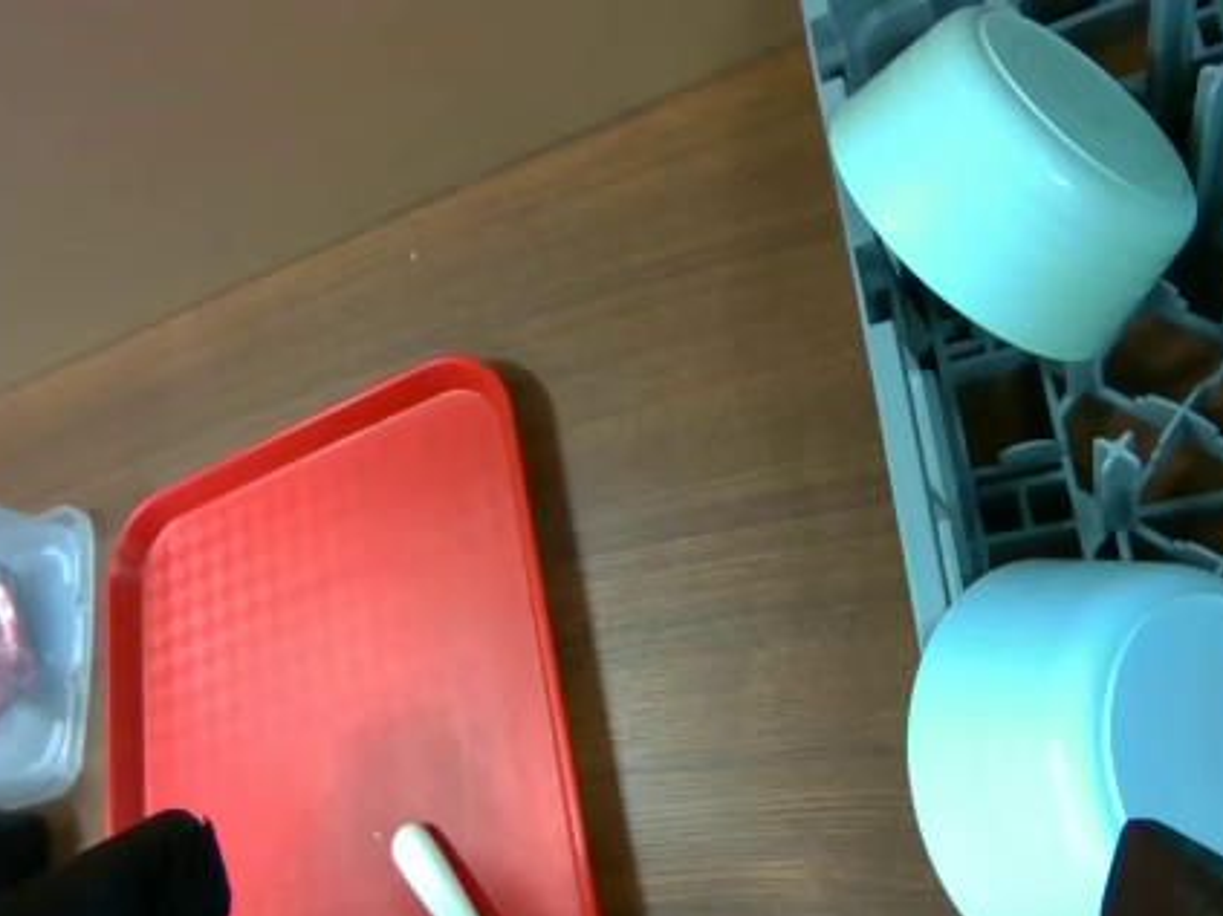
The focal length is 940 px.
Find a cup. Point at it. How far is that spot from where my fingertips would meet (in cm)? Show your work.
Where the fingertips would meet: at (653, 862), depth ~ 9.5 cm
Cup: at (1016, 177), depth ~ 25.4 cm
Ahead = object depth - fingertip depth = 25.4 - 9.5 = 15.9 cm
Right of the fingertips ~ 9.8 cm
Down from the fingertips ~ -12.8 cm
Total distance = sqrt(ahead**2 + right**2 + down**2) = sqrt(15.9**2 + 9.8**2 + (-12.8)**2) = 22.6 cm
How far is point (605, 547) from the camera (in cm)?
43.3
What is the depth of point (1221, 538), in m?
0.313
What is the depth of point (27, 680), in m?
0.560
